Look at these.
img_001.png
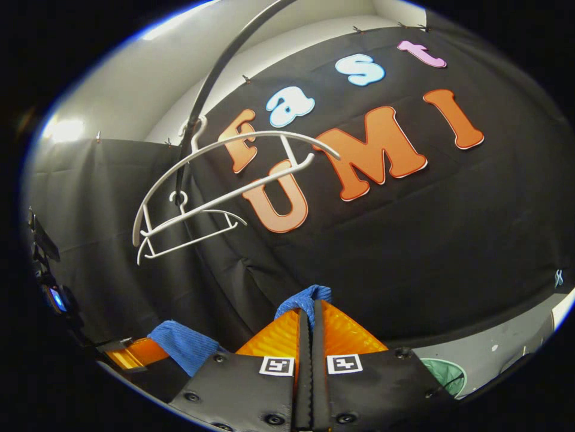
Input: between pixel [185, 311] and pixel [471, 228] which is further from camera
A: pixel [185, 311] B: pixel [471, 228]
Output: A
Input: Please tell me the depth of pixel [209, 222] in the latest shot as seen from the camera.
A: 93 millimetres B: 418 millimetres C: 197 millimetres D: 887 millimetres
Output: D
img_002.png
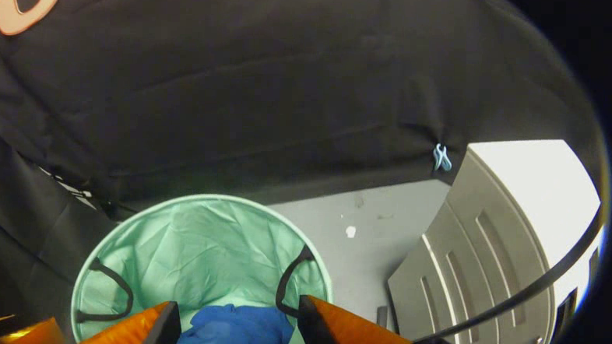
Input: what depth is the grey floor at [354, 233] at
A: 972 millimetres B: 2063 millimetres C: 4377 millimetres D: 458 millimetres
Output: A
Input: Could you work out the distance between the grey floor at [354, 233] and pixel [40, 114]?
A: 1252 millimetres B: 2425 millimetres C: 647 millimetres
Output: A
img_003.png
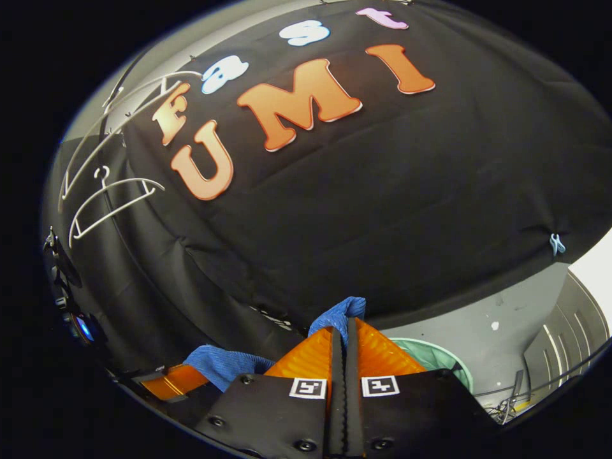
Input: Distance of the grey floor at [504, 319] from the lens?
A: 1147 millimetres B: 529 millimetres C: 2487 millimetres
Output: B
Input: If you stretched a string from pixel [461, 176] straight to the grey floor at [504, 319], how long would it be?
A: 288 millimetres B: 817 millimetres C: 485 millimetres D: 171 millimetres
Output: B
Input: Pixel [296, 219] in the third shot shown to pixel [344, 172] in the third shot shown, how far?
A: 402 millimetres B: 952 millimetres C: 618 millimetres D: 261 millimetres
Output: D
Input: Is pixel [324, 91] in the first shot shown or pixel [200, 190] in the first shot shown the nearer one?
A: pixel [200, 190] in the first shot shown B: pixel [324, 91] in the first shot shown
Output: B
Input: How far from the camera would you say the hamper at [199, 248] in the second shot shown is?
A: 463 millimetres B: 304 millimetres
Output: A
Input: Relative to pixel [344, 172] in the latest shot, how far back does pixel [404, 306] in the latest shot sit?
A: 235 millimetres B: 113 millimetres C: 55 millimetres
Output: A
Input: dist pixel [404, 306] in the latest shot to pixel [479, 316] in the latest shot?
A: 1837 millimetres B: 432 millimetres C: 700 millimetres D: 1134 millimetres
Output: B
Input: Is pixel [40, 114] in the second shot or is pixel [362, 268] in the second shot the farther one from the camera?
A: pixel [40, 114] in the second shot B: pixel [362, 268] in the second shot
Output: B
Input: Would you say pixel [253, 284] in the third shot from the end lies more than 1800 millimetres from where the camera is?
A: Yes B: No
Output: B
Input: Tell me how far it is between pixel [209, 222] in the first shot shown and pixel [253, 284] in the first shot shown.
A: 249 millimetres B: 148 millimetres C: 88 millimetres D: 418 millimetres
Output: D
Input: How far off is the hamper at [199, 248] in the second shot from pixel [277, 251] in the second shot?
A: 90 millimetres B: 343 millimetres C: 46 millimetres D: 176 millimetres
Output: D
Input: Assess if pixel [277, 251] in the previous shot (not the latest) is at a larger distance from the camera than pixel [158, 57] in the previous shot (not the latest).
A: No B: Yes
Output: A
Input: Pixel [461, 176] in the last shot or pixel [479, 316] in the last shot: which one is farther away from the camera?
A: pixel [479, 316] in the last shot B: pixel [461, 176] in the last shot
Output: A
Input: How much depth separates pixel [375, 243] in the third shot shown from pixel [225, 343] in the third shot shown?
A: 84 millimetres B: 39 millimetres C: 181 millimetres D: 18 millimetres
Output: C
